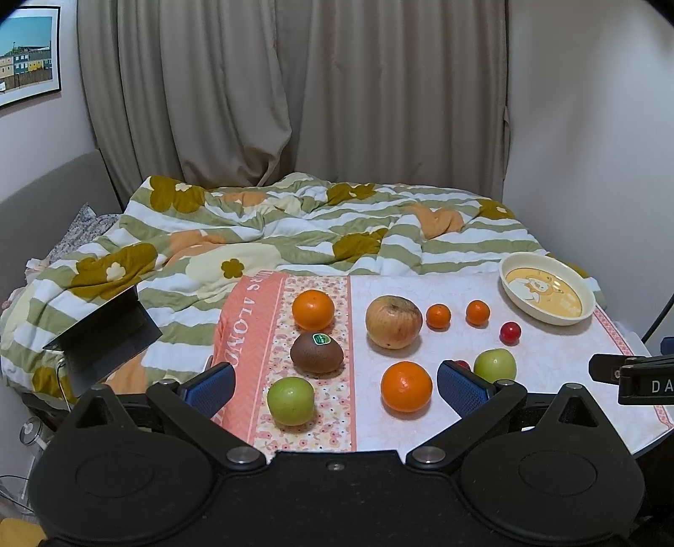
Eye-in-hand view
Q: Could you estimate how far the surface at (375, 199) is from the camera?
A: Its depth is about 1276 millimetres.
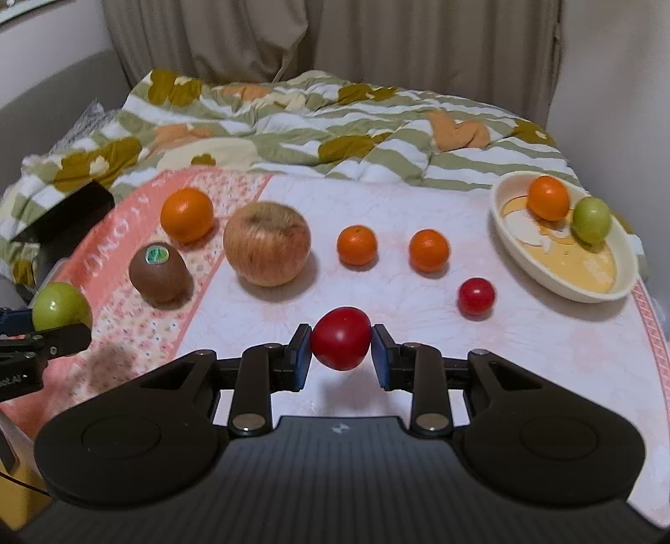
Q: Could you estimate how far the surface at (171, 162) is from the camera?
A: Its depth is about 717 millimetres.
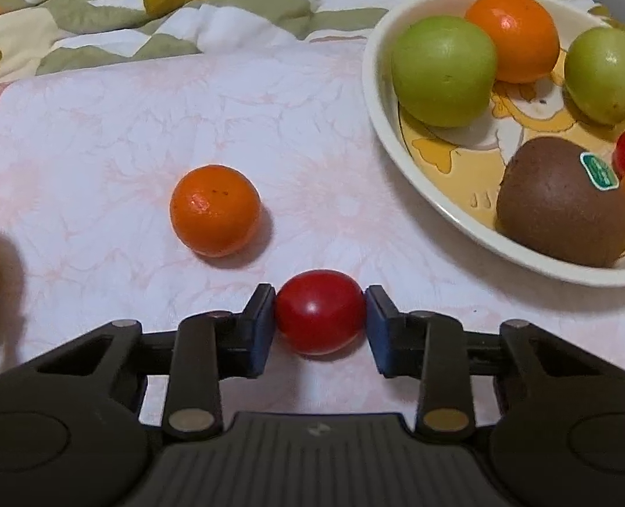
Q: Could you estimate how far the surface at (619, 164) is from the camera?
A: Its depth is about 180 millimetres.
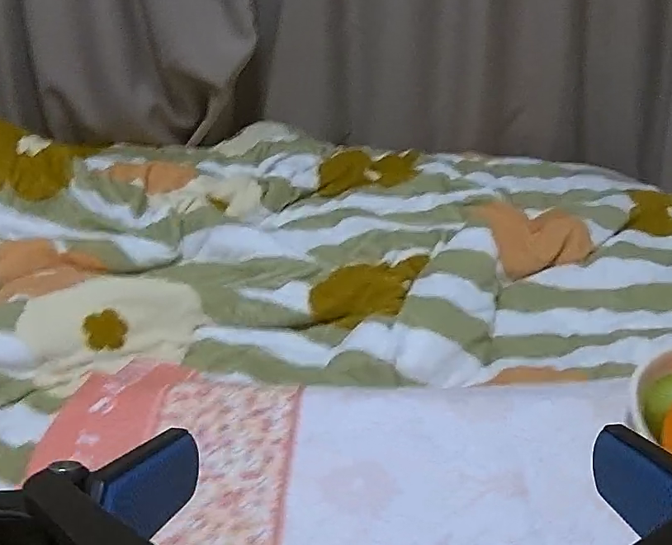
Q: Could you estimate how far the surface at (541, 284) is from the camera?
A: Its depth is about 976 millimetres.
